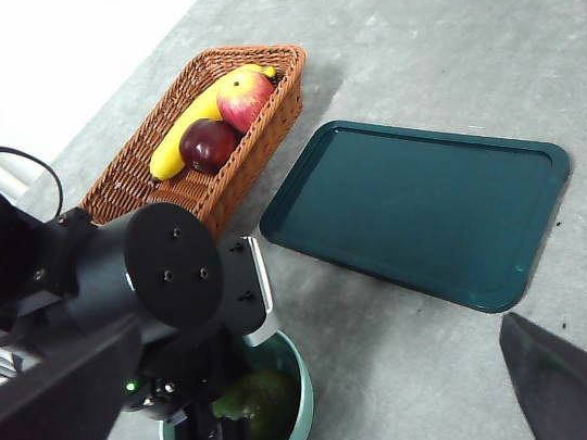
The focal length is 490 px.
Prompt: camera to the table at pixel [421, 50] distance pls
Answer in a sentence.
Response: In camera coordinates, the table at pixel [421, 50] has a depth of 0.568 m.

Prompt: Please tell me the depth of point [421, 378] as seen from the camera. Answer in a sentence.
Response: Seen from the camera, point [421, 378] lies at a depth of 0.360 m.

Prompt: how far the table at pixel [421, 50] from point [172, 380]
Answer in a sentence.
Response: The direct distance between the table at pixel [421, 50] and point [172, 380] works out to 0.465 m.

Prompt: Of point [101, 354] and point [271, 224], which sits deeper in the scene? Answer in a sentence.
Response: Seen from the camera, of point [101, 354] and point [271, 224] the further one is point [271, 224].

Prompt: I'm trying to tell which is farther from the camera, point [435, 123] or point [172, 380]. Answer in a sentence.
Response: Of point [435, 123] and point [172, 380], the more remote from the camera is point [435, 123].

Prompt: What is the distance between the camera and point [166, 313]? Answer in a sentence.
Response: Looking through the camera, point [166, 313] is about 0.216 m away.

